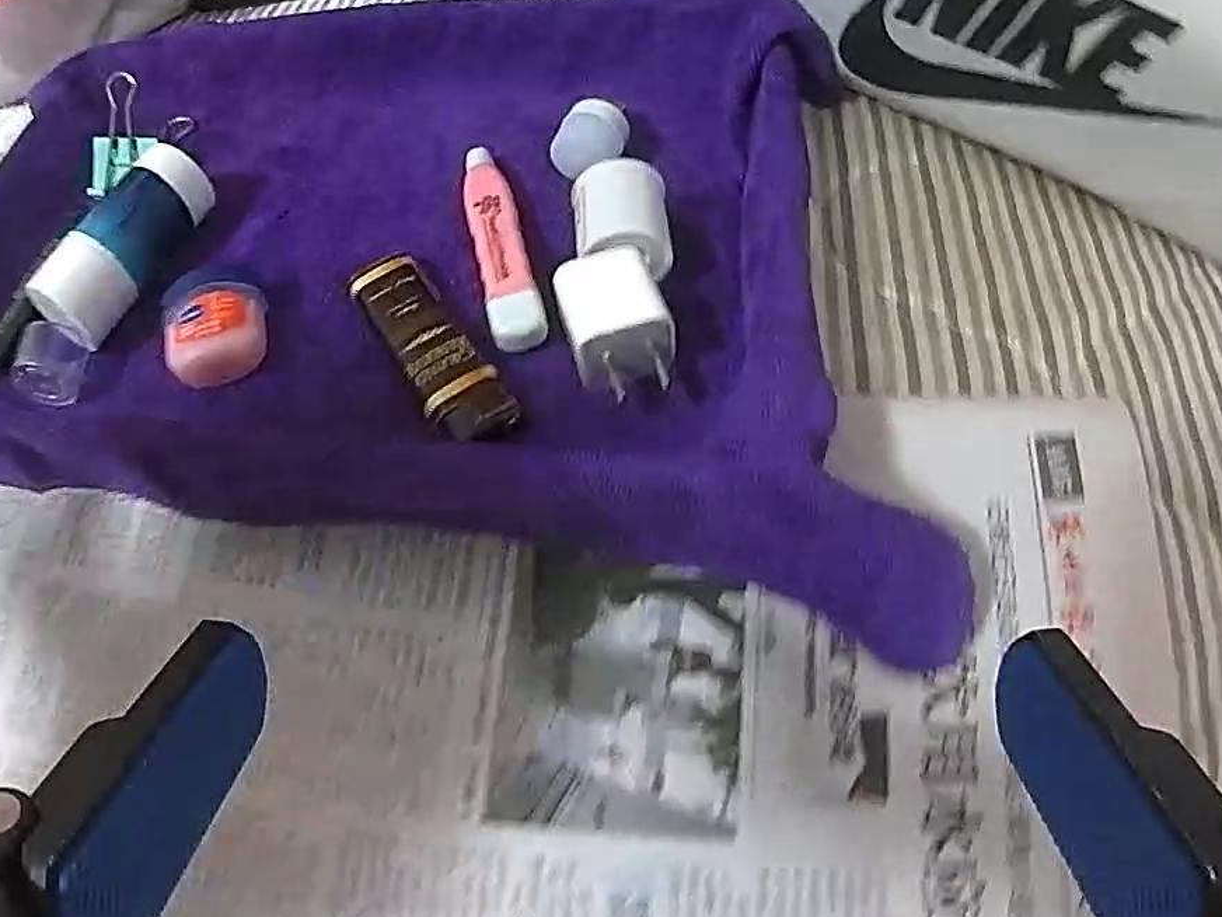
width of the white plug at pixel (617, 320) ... 1.1 inches.
